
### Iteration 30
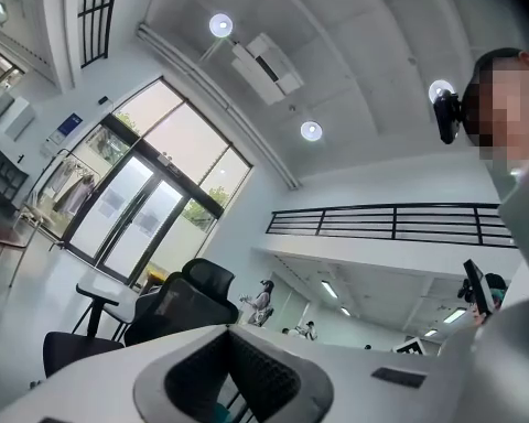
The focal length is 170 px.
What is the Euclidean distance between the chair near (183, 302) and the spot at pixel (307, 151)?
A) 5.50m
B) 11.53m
A
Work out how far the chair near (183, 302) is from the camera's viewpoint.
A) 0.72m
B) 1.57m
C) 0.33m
A

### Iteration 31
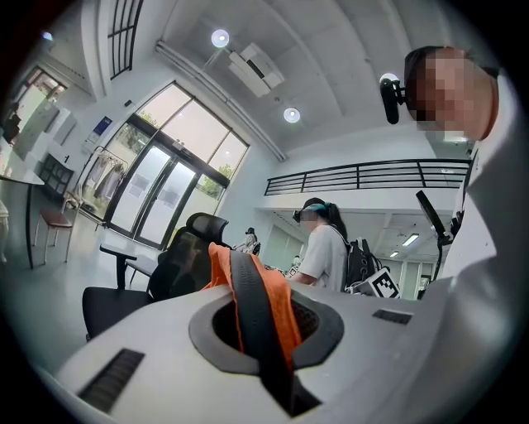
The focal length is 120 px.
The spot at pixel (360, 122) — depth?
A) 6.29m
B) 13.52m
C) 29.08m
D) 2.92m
D
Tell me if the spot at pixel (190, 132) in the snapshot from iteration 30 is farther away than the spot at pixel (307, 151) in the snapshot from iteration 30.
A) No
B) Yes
A
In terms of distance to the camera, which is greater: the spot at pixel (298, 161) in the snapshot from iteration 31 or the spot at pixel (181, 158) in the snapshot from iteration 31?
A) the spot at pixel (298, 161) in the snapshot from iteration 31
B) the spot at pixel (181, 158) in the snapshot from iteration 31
A
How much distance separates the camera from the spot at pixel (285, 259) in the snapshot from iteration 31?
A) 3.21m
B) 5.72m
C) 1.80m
B
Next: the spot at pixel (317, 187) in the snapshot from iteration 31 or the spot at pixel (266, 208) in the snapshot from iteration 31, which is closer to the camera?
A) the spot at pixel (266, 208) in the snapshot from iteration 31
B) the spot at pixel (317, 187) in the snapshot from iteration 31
B
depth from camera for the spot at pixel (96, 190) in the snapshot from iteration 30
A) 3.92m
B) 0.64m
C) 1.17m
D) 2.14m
D
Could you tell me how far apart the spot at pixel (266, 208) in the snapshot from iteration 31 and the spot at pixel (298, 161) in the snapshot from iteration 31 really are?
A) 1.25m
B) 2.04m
B
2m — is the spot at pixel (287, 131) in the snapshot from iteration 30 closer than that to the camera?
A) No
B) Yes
A
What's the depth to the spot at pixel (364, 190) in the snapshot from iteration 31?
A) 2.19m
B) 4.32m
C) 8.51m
A
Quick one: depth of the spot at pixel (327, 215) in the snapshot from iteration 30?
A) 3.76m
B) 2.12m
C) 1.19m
A
